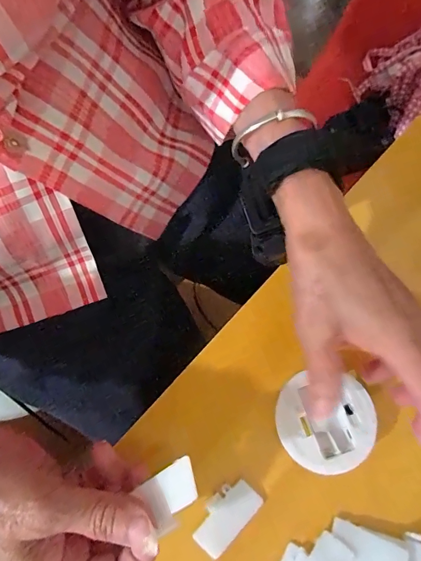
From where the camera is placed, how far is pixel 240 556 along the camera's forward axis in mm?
255

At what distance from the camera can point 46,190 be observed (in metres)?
0.245

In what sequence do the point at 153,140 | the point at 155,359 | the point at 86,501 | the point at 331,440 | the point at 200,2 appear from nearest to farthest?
the point at 86,501
the point at 200,2
the point at 331,440
the point at 153,140
the point at 155,359

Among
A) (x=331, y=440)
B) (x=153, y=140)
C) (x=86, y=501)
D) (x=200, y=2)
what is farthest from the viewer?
(x=153, y=140)

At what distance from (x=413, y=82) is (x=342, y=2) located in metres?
0.338

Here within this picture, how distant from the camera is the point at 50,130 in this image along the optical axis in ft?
0.765

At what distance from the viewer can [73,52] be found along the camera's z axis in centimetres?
23.7

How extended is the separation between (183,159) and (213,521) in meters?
0.270

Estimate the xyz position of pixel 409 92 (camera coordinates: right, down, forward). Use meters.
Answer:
(0.264, -0.249, 0.503)

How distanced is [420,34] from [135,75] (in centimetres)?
44.9

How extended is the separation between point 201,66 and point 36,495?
271mm

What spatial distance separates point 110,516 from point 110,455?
45 mm

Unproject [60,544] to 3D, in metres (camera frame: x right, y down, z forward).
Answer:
(-0.078, 0.137, 0.197)

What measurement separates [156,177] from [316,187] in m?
0.134

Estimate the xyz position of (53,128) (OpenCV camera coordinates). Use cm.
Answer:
(-9.7, -9.3, 23.4)

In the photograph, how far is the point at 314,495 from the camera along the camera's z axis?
0.263 metres

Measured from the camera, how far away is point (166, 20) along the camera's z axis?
9.91 inches

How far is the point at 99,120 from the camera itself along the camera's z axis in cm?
25.8

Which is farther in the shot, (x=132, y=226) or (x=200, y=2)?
(x=132, y=226)

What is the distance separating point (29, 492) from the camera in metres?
0.187

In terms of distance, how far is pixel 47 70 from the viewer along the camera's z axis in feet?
0.744

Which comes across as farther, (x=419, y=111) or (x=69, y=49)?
(x=419, y=111)

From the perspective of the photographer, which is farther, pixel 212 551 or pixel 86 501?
pixel 212 551
